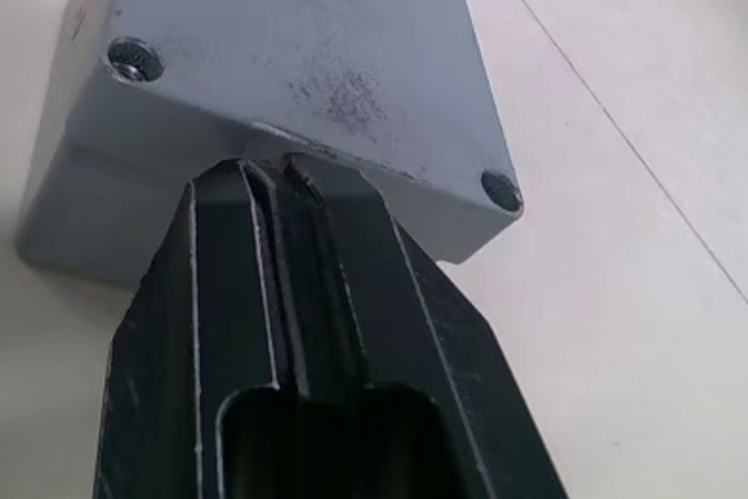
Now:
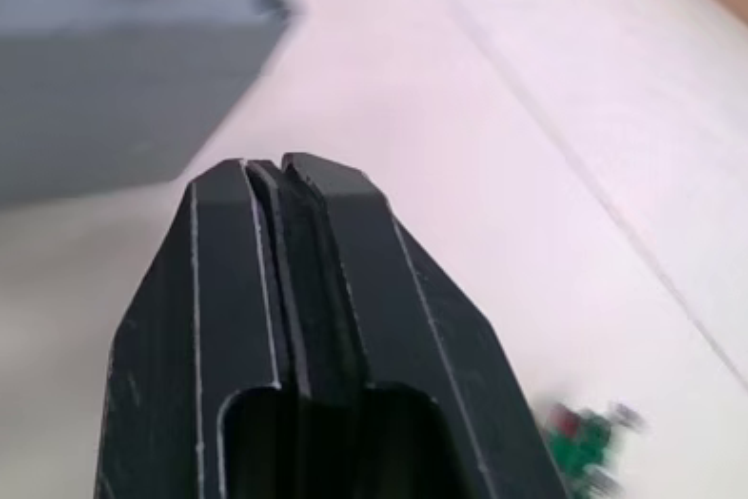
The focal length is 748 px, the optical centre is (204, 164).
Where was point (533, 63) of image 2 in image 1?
[683, 172]
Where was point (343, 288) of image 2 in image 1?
on the gripper
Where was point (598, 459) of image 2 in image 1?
out of view
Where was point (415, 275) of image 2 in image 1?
on the gripper
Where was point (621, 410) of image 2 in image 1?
out of view
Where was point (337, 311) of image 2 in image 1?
on the gripper
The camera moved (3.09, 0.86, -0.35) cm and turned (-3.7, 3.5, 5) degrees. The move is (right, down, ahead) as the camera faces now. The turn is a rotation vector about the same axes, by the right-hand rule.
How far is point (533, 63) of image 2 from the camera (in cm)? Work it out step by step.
Same point in image 1: (683, 172)
Lens distortion: small
With the camera's turn undone = (683, 172) rotated by (3.7, -3.5, -5) degrees = (619, 86)
Disparity in x = 619 - 533 = 86 px
Pixels from centre = 619 - 204 = 415 px
Depth = (focal length * move right - pixels from centre * move ahead) / disparity = (748 * 3.09 - 415 * (-0.35)) / 86 = (2311.32 - (-145.25)) / 86 = 2456.57 / 86 = 28.6 cm
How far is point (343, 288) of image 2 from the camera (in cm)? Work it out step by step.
Same point in image 1: it moves with the camera, so can't triangulate
Depth by eye: about 6.6 cm
